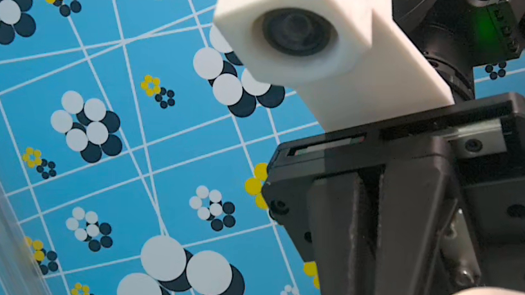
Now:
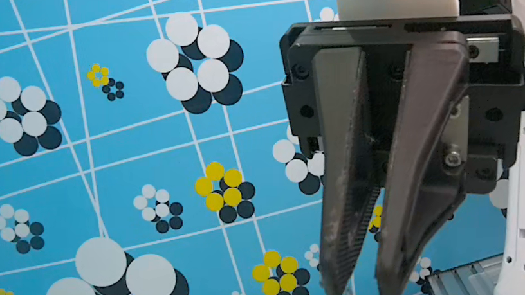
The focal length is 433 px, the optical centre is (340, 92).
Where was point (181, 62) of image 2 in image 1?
[226, 69]
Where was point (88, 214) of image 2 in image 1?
[149, 214]
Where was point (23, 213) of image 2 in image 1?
[93, 214]
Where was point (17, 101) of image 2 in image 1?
[81, 112]
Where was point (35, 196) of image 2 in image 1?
[102, 199]
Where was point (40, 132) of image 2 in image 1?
[103, 140]
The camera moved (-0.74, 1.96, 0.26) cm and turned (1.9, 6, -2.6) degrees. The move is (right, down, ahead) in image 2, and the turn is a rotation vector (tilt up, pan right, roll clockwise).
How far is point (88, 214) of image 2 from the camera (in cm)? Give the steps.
Same point in image 1: (149, 214)
Lens distortion: small, but non-square pixels can throw off triangulation
Depth ~ 66.0 cm
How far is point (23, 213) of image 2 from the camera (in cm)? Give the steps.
Same point in image 1: (93, 214)
Lens distortion: small, but non-square pixels can throw off triangulation
Depth ~ 65.2 cm
